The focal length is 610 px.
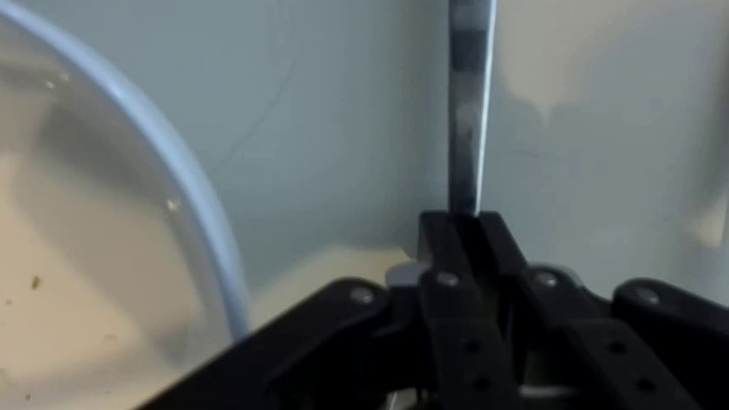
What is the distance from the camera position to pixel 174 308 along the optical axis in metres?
0.185

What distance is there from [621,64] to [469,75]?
1.67 inches

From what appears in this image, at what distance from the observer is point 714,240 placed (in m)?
0.175

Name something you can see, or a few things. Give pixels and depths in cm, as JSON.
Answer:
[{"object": "slim silver metal utensil", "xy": [470, 52], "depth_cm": 15.6}, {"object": "round white bowl", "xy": [21, 218], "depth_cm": 18.2}]

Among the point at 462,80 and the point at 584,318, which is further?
the point at 462,80

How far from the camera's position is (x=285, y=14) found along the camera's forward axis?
6.58 inches

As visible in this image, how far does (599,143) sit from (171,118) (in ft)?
0.401

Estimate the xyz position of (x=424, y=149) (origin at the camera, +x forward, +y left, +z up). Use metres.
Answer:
(0.174, -0.017, 0.016)

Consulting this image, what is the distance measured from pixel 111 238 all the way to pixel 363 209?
76mm

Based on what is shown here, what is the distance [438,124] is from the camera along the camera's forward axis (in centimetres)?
17.2

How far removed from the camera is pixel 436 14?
16.5 cm

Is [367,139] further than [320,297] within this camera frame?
Yes

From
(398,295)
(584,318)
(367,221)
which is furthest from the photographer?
(367,221)

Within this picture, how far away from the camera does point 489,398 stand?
8.7 cm

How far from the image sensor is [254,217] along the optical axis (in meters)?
0.183

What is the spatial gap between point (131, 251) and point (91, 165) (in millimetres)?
28

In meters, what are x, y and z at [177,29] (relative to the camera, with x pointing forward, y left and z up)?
(0.170, 0.053, 0.050)

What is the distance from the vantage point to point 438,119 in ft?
0.564
